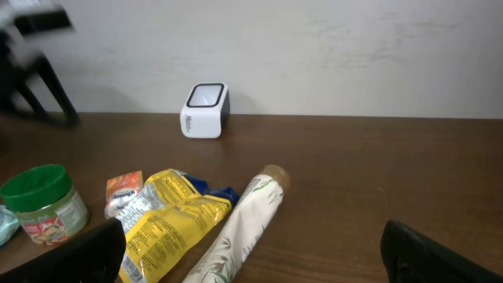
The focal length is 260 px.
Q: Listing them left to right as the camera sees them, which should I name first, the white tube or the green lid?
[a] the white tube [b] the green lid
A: [b] the green lid
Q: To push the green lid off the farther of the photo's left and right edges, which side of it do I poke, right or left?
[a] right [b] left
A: [b] left
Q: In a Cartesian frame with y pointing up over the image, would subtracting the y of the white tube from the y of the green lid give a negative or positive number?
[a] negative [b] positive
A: [b] positive
